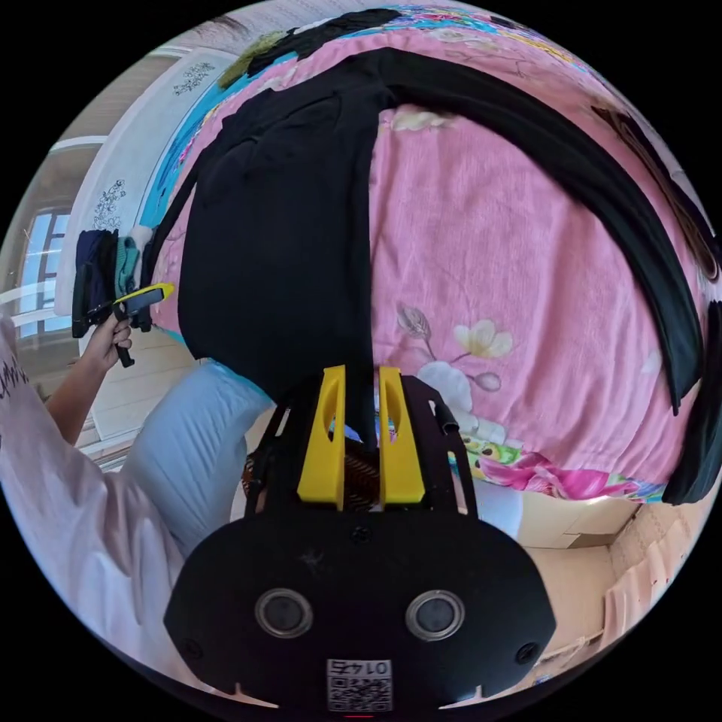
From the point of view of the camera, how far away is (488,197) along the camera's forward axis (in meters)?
0.118

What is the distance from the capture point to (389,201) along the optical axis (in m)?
0.154

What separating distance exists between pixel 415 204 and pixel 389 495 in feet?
0.663

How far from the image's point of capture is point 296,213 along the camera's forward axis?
18.7 centimetres

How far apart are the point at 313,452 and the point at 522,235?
0.199m

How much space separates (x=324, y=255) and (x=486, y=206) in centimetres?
15.2

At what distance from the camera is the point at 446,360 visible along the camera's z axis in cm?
16.2

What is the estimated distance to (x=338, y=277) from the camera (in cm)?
18.6

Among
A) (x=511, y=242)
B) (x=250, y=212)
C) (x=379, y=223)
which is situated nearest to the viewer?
(x=511, y=242)

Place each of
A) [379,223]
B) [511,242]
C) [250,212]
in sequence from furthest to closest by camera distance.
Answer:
1. [250,212]
2. [379,223]
3. [511,242]

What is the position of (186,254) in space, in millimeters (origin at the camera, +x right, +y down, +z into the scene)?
(-340, -219, 292)

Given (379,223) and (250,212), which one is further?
(250,212)

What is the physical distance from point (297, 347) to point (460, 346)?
166 millimetres

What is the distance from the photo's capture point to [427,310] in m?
0.160

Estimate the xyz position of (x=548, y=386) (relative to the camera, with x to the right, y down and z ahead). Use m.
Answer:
(0.149, 0.015, 0.129)

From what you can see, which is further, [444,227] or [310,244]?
[310,244]

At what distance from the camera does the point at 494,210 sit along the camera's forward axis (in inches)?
4.72

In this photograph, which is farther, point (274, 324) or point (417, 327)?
point (274, 324)

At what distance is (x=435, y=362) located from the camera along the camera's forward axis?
16.6cm

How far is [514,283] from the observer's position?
128mm

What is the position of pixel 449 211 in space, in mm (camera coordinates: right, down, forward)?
(72, -126, 136)

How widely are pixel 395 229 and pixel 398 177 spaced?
56 millimetres

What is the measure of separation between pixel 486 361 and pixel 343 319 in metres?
0.129
